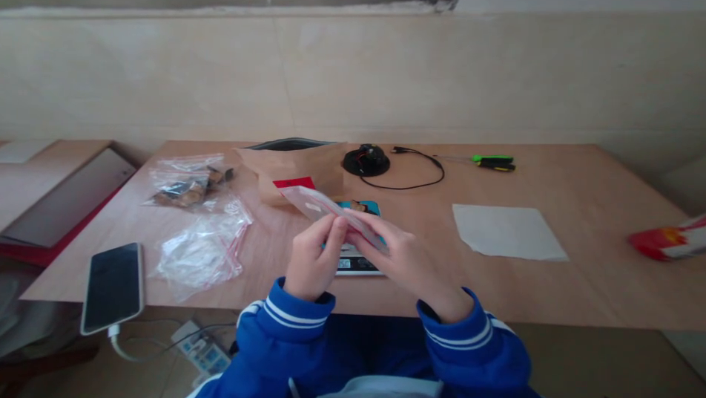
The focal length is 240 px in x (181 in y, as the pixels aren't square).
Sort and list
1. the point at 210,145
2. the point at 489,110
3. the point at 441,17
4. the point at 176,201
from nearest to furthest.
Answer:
the point at 441,17 < the point at 176,201 < the point at 489,110 < the point at 210,145

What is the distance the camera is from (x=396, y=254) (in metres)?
0.260

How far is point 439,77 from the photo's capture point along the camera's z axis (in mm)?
479

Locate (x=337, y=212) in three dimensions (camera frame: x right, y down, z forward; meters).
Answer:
(-0.017, 0.019, 0.263)

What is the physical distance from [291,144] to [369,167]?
10.91 inches

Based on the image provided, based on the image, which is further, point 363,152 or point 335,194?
point 363,152

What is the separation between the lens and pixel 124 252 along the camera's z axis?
407mm

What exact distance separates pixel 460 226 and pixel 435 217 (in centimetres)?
5.0

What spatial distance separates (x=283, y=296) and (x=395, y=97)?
0.543 meters

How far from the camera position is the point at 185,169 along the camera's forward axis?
491 millimetres

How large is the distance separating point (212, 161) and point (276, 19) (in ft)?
1.270

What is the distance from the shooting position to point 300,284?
0.829 ft

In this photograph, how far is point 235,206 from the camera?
49.4 cm

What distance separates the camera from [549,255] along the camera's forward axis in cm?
48.0

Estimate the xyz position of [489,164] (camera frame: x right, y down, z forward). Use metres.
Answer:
(0.340, -0.119, 0.621)

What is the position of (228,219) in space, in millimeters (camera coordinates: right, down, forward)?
(-254, 56, 472)

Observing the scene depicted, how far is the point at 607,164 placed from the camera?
652 mm

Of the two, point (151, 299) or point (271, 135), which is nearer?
point (151, 299)

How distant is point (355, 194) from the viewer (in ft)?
1.788

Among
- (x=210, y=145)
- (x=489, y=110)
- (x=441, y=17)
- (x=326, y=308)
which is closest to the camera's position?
(x=326, y=308)

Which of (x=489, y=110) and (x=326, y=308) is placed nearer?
(x=326, y=308)

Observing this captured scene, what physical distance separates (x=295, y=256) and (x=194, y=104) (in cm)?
55.6

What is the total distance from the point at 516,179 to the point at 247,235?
62.8 centimetres
